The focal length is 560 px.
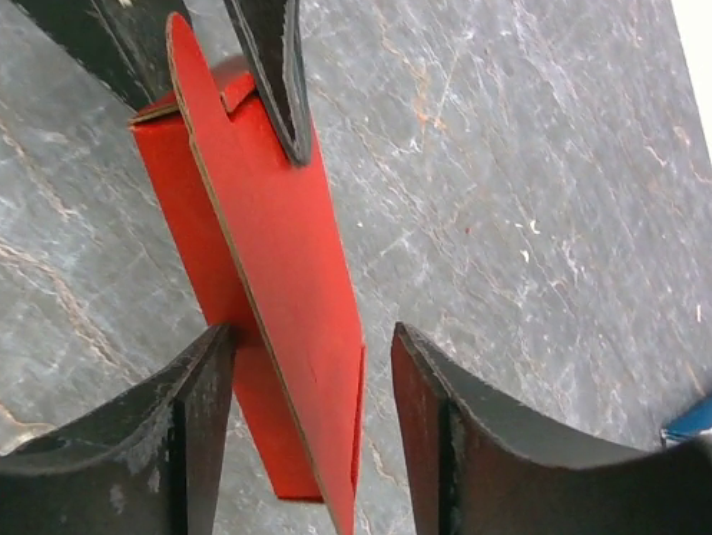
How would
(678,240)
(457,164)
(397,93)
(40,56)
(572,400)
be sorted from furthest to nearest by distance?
(678,240) > (572,400) > (457,164) > (397,93) > (40,56)

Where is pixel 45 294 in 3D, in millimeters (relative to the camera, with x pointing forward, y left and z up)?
(221, 128, -11)

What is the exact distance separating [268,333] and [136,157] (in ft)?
0.524

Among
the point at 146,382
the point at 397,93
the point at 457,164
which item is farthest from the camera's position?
the point at 457,164

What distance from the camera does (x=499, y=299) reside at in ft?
1.307

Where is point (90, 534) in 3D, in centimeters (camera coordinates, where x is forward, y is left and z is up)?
(5.3, 2.6, -2.6)

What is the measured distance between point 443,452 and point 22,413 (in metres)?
0.194

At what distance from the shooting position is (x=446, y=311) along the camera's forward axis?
36.5 centimetres

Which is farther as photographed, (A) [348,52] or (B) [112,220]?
(A) [348,52]

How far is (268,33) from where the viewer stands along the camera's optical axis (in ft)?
0.436

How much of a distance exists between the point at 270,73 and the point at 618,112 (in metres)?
0.459

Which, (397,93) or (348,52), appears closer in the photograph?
(348,52)

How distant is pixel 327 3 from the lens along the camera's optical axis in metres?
0.318

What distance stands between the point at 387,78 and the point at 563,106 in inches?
7.42

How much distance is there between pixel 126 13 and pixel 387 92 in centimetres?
22.4

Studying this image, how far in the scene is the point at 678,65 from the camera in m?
0.593

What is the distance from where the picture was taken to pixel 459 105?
38.2 centimetres

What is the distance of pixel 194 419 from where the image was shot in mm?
96

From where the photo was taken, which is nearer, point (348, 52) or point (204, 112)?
point (204, 112)

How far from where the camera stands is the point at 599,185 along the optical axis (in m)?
0.488

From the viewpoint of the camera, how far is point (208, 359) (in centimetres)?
11.5

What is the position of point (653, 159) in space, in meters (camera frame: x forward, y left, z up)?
(0.550, -0.283, 0.103)

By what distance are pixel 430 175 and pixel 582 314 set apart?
194mm
